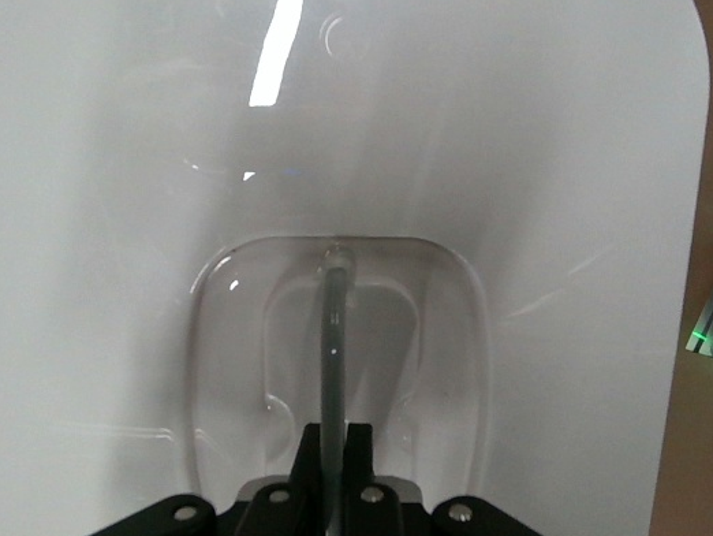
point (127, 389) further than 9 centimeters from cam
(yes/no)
yes
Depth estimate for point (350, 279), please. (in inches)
8
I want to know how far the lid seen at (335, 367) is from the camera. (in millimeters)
167
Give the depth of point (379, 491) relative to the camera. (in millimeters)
120
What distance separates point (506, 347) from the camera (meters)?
0.23
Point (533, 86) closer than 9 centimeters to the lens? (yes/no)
no
